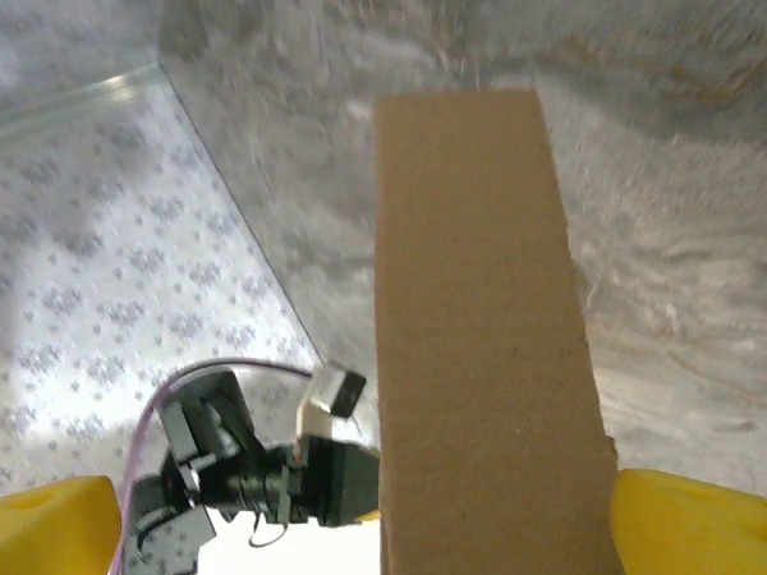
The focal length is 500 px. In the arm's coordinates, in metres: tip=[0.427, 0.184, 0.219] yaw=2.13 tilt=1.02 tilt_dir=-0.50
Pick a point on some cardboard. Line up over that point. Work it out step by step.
Cardboard: at (499, 472)
Where the gripper would land: (551, 358)
Error right in the image ≈ 0.010 m (measured parallel to the ground, though from here the point appears left of the landing spot)
Error up in the image ≈ -0.010 m
Image right, in the arm's axes = (cos(yaw), sin(yaw)) = (cos(2.13), sin(2.13)) = (-0.531, 0.848)
Image up, in the arm's axes = (-sin(yaw), cos(yaw)) = (-0.848, -0.531)
Move = error right × image right + error up × image up = 0.010 × (-0.531, 0.848) + (-0.010) × (-0.848, -0.531) = (0.003, 0.014) m
New position = tip + move = (0.427, 0.184) + (0.003, 0.014) = (0.430, 0.198) m
Length of the move = √(0.003² + 0.014²) = 0.014 m
Lined up before the move (within 0.02 m)? 0.014 < 0.02, so yes
